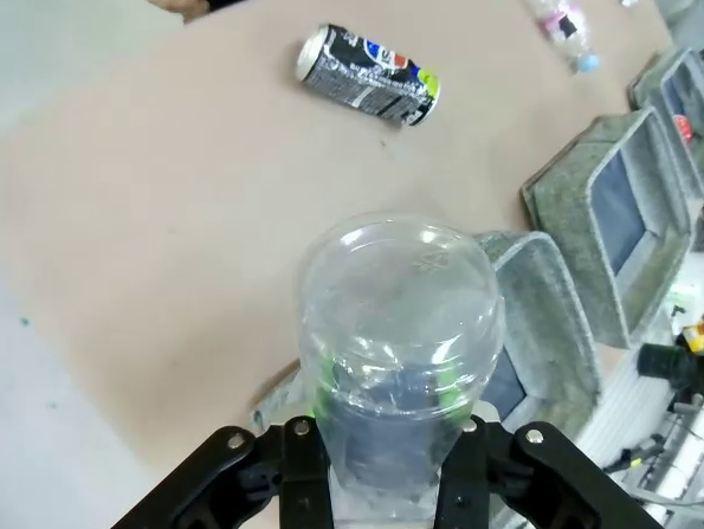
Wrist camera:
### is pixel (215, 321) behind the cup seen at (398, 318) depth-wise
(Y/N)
Y

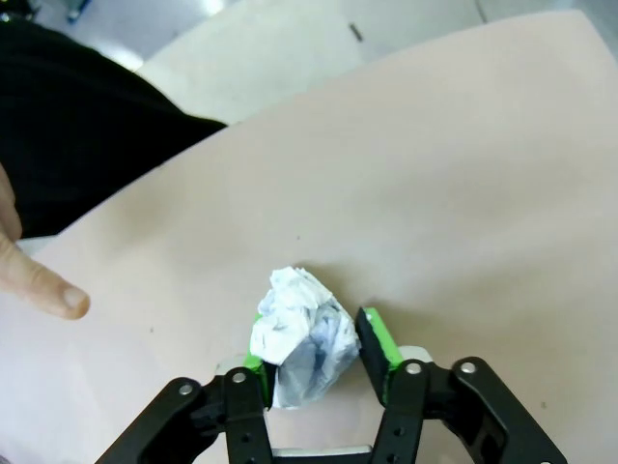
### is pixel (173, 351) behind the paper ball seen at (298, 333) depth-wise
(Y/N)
Y

